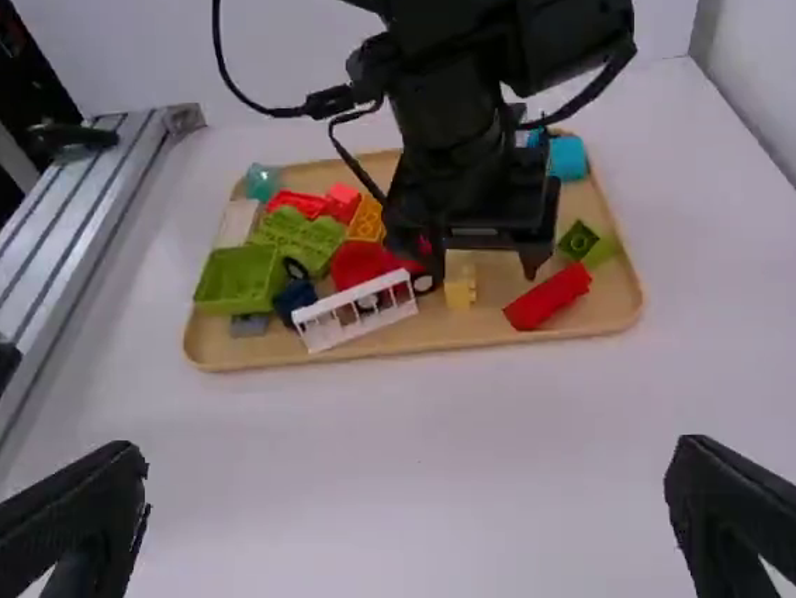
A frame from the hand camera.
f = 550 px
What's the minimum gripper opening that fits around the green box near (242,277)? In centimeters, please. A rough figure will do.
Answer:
I'd say 7cm.
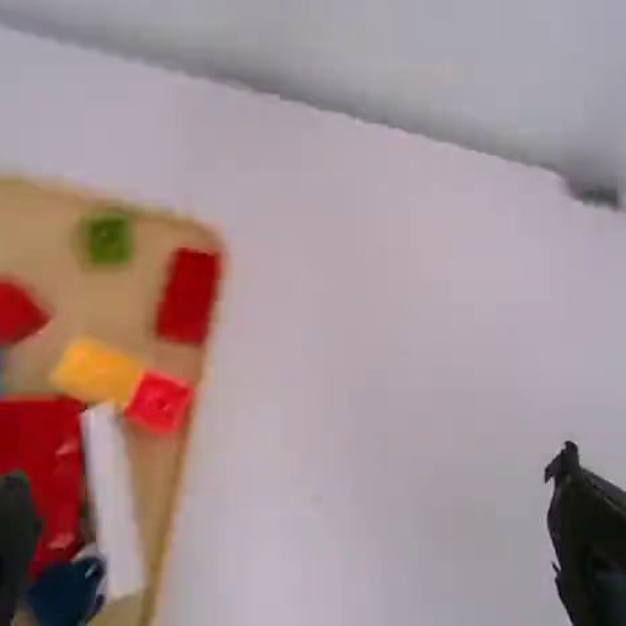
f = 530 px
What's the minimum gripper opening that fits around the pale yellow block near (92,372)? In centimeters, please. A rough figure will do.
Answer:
I'd say 5cm.
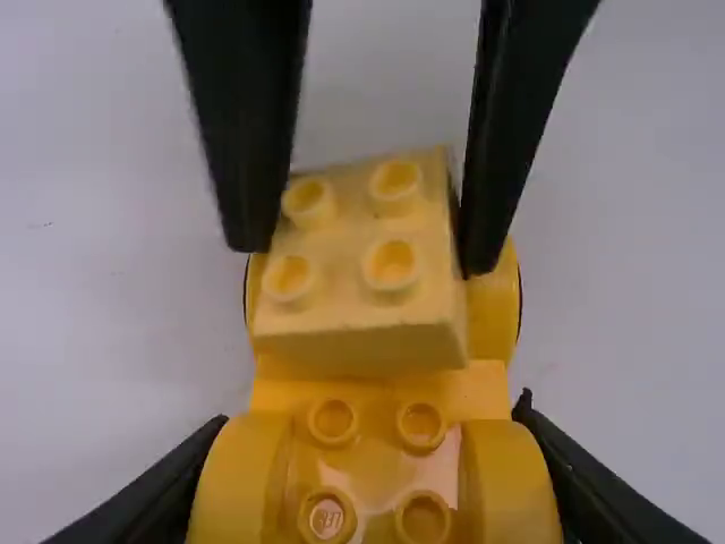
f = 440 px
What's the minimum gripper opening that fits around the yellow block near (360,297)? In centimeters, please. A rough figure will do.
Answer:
I'd say 3cm.
